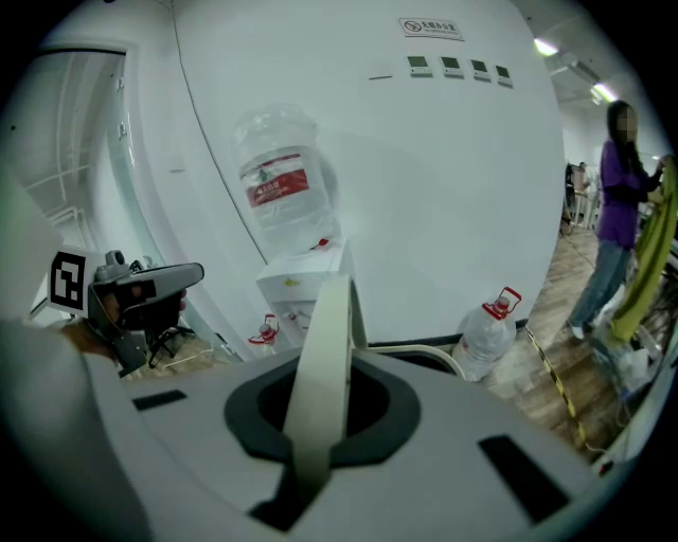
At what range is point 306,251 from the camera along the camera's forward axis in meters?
0.504

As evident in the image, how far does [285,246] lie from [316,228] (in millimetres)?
113

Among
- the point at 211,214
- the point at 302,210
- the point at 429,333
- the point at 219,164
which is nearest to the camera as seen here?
the point at 302,210

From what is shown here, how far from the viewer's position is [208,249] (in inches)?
28.31

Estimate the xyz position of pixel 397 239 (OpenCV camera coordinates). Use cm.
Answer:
(25.3, -12.5, 60.6)

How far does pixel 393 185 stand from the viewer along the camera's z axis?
1.667ft

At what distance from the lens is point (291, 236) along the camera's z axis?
18.17 inches

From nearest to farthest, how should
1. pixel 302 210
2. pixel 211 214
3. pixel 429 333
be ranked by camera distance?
1. pixel 302 210
2. pixel 211 214
3. pixel 429 333

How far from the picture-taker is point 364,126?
16.58 inches

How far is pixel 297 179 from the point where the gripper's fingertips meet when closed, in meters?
0.401

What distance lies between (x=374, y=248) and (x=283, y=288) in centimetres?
39.1

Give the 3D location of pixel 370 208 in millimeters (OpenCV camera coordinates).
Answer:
(134, -236, 566)

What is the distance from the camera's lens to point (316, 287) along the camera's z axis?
17.94 inches

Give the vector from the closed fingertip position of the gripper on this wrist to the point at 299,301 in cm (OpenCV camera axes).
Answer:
(-10.6, 4.5, 39.8)

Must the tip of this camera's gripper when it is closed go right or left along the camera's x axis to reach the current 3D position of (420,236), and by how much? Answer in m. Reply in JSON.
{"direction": "right", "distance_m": 0.345}

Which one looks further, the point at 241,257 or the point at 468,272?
the point at 241,257

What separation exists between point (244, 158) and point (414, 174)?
1.757 feet

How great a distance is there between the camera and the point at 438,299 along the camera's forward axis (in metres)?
0.708

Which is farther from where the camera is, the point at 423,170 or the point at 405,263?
the point at 405,263

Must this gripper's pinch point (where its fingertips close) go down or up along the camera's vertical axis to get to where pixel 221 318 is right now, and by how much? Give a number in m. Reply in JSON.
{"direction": "down", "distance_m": 0.211}

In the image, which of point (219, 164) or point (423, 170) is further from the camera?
point (219, 164)

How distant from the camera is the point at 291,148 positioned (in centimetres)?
33.2

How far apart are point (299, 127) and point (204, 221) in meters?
0.726

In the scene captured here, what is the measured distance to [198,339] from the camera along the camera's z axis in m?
1.468

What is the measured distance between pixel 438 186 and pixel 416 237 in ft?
0.676

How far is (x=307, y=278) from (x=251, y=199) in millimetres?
278

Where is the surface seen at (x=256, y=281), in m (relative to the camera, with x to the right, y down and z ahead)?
(-0.258, 0.034, 0.504)
